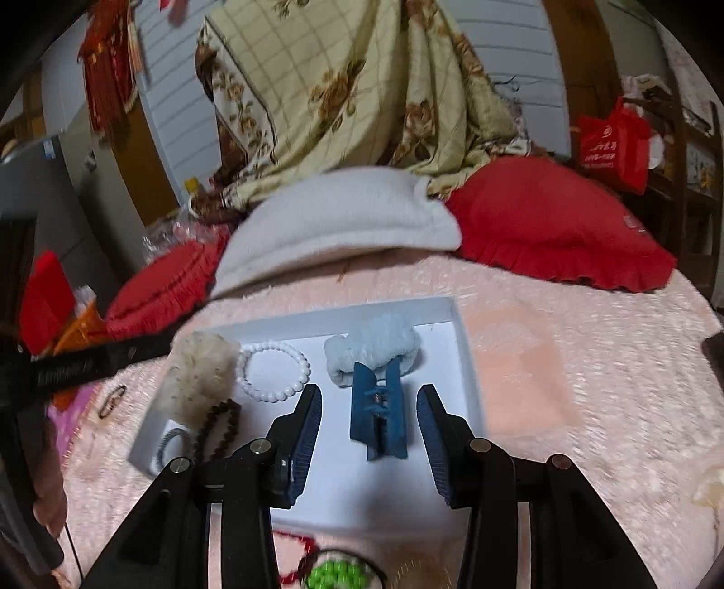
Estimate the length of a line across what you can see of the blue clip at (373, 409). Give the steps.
True size: about 3.5 cm
Edge pixels: (351, 411), (404, 407)
Size in the image = sqrt((404 - 351)^2 + (411 - 407)^2) = 53 px
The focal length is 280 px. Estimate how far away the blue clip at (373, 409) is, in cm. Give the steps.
Depth = focal length * true size / size in the image = 280 * 3.5 / 53 = 18.5 cm
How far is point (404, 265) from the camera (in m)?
0.375
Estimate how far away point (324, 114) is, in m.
0.687
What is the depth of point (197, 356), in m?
0.283
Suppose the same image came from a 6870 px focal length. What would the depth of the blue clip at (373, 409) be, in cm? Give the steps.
Depth = focal length * true size / size in the image = 6870 * 3.5 / 53 = 453.7 cm
